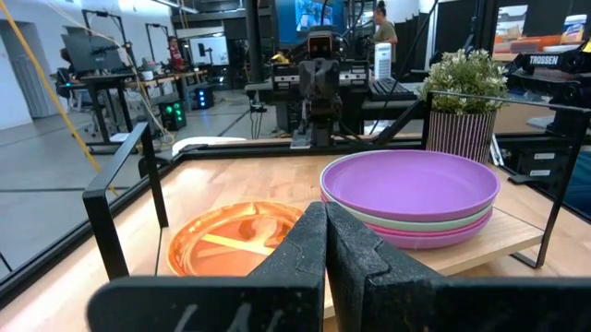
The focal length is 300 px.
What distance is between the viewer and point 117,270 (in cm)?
17.0

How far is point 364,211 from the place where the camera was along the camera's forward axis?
0.292 metres

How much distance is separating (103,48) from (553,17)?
475.9 centimetres

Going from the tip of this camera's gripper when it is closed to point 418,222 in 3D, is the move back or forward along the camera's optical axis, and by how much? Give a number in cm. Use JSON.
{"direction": "forward", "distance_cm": 16.5}

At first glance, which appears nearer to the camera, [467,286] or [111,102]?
[467,286]

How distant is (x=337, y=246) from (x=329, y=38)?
562 mm

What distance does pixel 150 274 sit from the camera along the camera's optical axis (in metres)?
0.369

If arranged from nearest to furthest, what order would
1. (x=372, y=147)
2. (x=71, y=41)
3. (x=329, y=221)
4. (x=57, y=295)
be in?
(x=329, y=221), (x=57, y=295), (x=372, y=147), (x=71, y=41)

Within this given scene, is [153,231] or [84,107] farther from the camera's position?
[84,107]

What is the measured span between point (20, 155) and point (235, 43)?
131.53 inches

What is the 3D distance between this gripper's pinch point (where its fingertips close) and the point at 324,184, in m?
0.245

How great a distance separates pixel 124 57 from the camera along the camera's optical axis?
3.948m

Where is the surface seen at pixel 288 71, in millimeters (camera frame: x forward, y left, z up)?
(613, 19, 200)

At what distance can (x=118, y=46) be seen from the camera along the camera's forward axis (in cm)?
378.4

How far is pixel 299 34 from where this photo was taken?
1.012m

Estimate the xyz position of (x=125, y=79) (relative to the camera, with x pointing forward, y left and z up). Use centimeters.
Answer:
(383.4, 223.3, 115.6)

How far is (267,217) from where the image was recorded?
37.1 centimetres

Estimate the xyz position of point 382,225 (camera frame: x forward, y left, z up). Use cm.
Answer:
(28.7, -8.1, -5.4)

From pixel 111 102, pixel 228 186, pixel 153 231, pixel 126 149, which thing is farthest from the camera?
pixel 111 102

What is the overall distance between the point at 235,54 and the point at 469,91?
4487 mm

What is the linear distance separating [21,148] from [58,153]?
880 mm

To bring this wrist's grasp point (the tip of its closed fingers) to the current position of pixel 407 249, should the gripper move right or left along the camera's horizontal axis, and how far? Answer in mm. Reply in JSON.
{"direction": "right", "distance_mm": 100}

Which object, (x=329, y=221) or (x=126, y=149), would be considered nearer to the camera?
(x=329, y=221)

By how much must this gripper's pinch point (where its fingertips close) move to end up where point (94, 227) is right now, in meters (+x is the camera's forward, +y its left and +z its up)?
(0.049, 0.119, -0.012)

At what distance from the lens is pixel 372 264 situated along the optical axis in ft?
0.207

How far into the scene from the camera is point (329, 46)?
575 millimetres

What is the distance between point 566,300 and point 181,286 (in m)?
0.045
